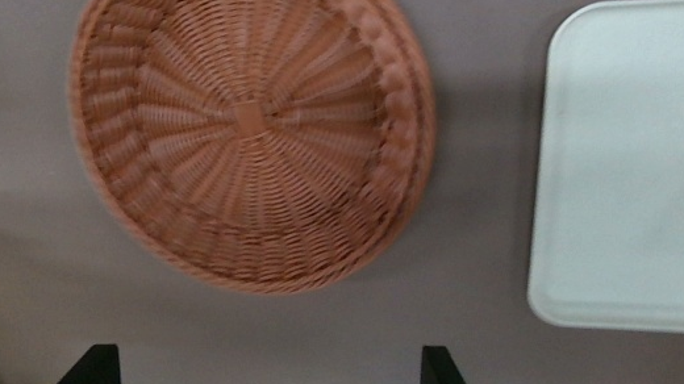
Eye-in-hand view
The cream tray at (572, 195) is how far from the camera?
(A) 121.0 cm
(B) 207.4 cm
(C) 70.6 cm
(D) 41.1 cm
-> (D)
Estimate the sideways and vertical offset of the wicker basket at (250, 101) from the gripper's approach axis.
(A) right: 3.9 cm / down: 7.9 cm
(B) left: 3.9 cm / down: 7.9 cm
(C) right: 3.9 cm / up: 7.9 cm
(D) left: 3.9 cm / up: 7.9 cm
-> (D)
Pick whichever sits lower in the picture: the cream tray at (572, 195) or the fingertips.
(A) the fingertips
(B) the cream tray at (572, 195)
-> (A)
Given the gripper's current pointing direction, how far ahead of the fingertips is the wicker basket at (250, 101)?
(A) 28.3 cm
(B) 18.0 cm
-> (A)
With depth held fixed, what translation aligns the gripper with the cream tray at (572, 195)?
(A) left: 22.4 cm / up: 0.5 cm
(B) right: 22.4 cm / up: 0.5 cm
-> (B)
